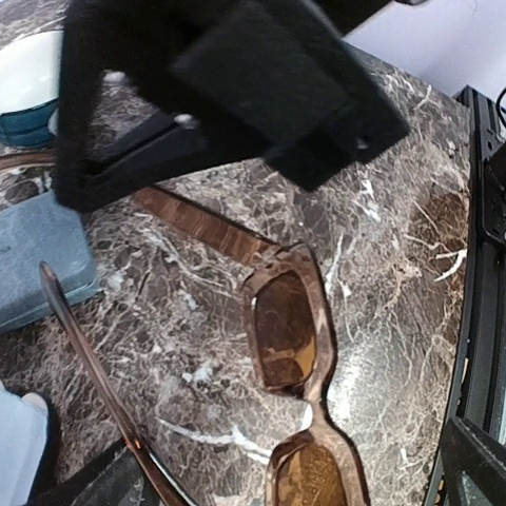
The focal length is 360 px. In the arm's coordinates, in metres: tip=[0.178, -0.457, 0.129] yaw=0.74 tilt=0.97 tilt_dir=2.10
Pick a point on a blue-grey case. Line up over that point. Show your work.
Blue-grey case: at (35, 231)
Where the gripper would land: (244, 444)
Gap right in the picture ~ -0.138 m
Gap up in the picture ~ 0.101 m
Picture right, in the arm's axes = (cos(yaw), sin(yaw)) = (cos(0.74), sin(0.74)) = (0.738, 0.674)
Picture up, in the arm's axes = (-sin(yaw), cos(yaw)) = (-0.674, 0.738)
Move = gap right * picture right + gap up * picture up = -0.138 * (0.738, 0.674) + 0.101 * (-0.674, 0.738) = (-0.170, -0.018) m
Target = tip + move = (0.178, -0.457) + (-0.170, -0.018) = (0.008, -0.475) m
Distance to move = sqrt((-0.170)**2 + (-0.018)**2) = 0.171 m
Lined up already (within 0.02 m)? 0.171 >= 0.02, so no
